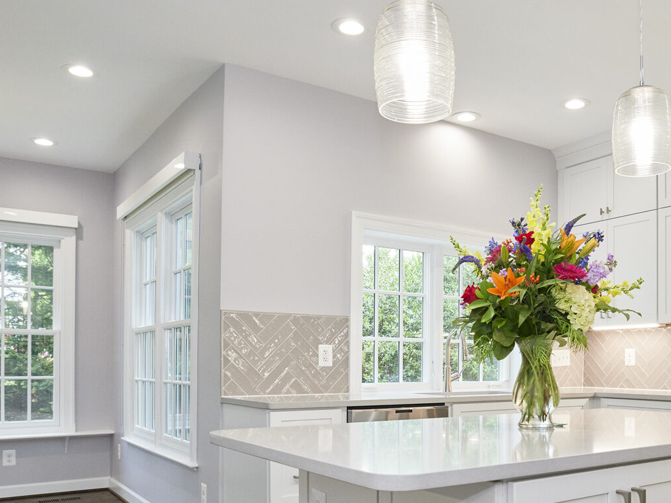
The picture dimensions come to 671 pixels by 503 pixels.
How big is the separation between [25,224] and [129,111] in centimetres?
169

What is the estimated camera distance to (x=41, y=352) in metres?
5.96

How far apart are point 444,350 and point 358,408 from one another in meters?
1.38

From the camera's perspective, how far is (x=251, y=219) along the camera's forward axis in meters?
3.84

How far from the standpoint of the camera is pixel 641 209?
14.5ft

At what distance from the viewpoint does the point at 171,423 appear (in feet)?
15.1

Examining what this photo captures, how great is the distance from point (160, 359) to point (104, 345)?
1.54 m

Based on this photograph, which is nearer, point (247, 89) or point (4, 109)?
point (247, 89)

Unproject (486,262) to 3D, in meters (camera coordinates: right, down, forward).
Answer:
(0.45, 0.04, 2.02)

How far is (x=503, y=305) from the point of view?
1964 millimetres

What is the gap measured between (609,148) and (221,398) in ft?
10.3

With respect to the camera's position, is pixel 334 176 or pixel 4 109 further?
pixel 4 109

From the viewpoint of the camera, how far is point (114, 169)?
6.27 m

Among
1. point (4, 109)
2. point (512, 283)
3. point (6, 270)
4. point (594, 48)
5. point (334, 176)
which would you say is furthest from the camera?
point (6, 270)

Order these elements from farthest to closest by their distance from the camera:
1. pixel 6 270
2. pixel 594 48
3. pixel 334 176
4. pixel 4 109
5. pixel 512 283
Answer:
pixel 6 270
pixel 4 109
pixel 334 176
pixel 594 48
pixel 512 283

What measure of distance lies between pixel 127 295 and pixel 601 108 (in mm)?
3674

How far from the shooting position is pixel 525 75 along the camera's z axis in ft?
12.7

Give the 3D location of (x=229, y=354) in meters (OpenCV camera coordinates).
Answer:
(-0.53, 0.55, 3.67)

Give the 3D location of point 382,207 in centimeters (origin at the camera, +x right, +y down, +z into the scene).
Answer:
(31, -25, 430)

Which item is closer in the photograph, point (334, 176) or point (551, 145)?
point (334, 176)

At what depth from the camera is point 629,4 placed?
3.09 metres

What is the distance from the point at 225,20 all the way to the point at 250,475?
213cm

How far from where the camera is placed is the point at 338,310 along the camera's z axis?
13.3 ft
